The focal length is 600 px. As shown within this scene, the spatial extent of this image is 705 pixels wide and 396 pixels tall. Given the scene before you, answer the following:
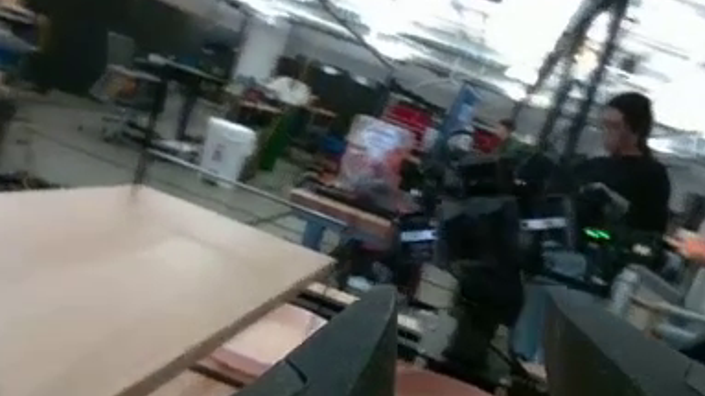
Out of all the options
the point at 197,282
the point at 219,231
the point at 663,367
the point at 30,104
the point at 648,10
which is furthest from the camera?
the point at 30,104

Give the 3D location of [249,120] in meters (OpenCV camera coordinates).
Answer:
(-0.997, -0.761, 6.064)

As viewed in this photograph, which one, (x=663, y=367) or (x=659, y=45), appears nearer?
(x=663, y=367)

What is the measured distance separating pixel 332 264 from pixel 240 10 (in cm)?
579.8

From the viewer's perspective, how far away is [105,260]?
1.180 ft

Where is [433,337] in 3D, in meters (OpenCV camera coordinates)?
(0.113, 0.194, 0.815)

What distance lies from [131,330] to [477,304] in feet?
1.778

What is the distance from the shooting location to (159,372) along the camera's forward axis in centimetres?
26.0

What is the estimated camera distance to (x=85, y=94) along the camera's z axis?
6.054m

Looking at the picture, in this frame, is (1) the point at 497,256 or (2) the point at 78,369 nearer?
(2) the point at 78,369

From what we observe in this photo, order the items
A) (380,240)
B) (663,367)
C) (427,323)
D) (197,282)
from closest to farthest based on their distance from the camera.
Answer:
(663,367) < (197,282) < (427,323) < (380,240)

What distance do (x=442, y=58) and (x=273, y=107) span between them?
1732mm

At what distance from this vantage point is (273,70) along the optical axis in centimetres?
596.8

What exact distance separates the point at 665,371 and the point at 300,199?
1.864m

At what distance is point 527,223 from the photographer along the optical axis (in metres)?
0.606

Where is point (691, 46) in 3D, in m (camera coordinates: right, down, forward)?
(2.666, -1.195, 4.422)

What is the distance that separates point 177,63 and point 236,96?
0.643 metres

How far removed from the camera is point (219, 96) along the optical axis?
6066 millimetres

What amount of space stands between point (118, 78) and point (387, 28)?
2640 mm

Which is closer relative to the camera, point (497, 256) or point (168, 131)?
point (497, 256)

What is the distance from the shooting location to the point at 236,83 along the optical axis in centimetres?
602.4

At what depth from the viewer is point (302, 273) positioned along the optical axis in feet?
1.523

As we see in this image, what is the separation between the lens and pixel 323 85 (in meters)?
5.892
